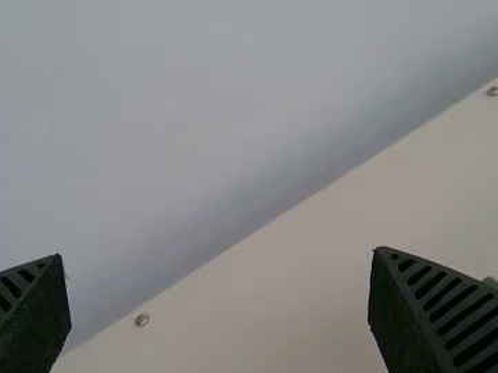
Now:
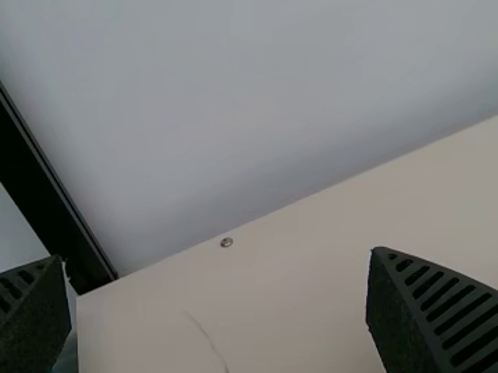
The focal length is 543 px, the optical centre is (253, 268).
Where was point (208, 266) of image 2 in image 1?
[127, 353]
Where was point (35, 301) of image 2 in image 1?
on the gripper
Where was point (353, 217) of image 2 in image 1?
[273, 276]
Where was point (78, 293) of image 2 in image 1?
out of view
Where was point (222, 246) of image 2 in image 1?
[138, 325]
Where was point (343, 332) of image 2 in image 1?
out of view
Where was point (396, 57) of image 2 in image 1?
[293, 96]
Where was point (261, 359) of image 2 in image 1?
out of view
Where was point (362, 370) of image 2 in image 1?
out of view
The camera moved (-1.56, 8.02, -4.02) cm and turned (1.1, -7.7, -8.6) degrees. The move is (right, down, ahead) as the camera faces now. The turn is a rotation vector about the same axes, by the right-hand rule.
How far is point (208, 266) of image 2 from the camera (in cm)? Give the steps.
Match in image 1: (127, 353)
Lens distortion: small
With the camera's turn undone = (127, 353) rotated by (-1.1, 7.7, 8.6) degrees = (190, 348)
Parallax in y = 348 − 266 = 82 px
Pixels from centre = 348 − 268 = 80 px
Depth = (focal length × move down − pixels from centre × move ahead) / parallax = (543 × 8.02 − 80 × (-4.02)) / 82 = (4354.86 − (-321.6)) / 82 = 4676.46 / 82 = 57.0 cm
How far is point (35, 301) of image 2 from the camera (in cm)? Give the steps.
Match in image 1: it moves with the camera, so can't triangulate
Depth ≈ 11.6 cm
